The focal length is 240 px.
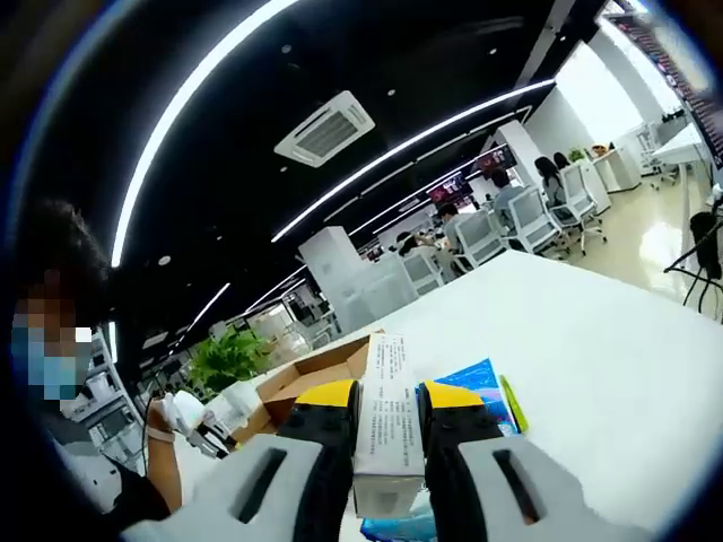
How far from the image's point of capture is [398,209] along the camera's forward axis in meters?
4.57

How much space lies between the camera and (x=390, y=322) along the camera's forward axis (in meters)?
0.97

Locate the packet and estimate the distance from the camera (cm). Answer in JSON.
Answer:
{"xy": [486, 384], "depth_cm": 21.2}

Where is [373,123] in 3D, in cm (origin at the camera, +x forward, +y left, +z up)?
(240.4, 4.8, 179.5)

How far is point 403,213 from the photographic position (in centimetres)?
455.7

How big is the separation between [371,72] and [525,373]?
2.65 meters

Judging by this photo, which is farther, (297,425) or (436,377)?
(436,377)

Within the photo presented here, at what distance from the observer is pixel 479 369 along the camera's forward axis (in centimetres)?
25.0

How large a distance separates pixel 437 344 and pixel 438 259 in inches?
93.08

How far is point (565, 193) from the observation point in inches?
71.34

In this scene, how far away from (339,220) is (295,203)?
1.28m

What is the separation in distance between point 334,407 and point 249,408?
0.93 m

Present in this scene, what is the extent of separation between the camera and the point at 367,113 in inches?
93.21

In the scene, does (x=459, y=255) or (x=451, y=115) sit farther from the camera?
(x=451, y=115)

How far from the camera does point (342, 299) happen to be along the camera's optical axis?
50.40 inches

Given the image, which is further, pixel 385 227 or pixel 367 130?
pixel 385 227

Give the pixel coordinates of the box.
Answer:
(316, 378)

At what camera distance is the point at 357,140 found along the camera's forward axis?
279.8 cm

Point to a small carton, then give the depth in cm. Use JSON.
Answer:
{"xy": [386, 422], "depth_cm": 8.5}

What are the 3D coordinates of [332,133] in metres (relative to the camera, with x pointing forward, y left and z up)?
(2.260, 0.492, 1.563)
